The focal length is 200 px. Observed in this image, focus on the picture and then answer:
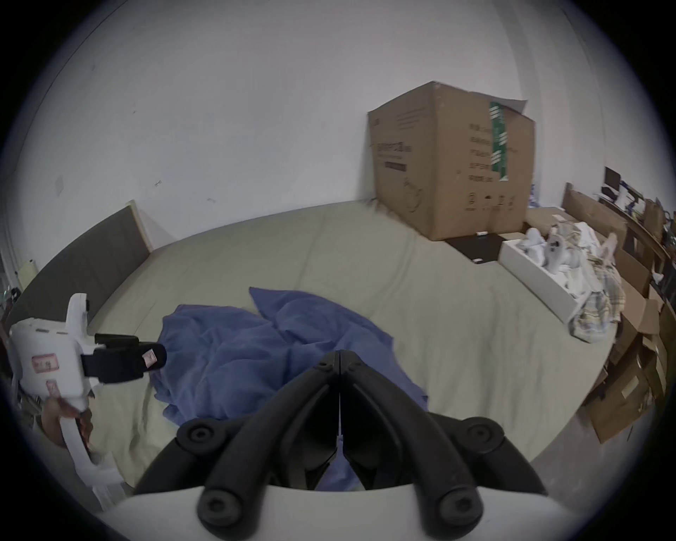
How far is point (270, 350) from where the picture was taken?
26.2 cm

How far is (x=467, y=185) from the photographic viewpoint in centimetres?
50.1

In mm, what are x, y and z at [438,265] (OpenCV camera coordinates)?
(260, -14, 476)

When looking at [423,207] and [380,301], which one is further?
[423,207]

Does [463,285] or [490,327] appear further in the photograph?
[463,285]

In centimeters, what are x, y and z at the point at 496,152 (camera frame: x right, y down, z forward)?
(51.8, -38.7, 43.8)

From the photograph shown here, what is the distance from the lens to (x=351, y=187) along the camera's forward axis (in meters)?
1.05

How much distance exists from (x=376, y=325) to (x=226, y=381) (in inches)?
10.11

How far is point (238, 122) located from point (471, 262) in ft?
3.85

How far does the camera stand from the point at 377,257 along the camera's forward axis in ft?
1.74

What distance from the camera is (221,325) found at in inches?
13.65

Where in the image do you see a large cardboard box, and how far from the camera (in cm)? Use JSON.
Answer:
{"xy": [450, 165], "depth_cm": 46.6}

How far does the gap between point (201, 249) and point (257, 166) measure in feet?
1.67

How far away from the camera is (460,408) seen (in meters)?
0.19

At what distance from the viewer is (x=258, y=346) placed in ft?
0.86

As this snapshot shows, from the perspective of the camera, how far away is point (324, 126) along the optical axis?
85.4cm

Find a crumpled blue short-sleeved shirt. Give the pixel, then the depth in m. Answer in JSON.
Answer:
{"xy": [236, 346], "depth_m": 0.263}

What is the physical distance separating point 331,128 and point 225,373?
1.09 m

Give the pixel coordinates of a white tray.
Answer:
(531,281)

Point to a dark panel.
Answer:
(91,263)

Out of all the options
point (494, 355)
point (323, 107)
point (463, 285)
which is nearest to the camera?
point (494, 355)
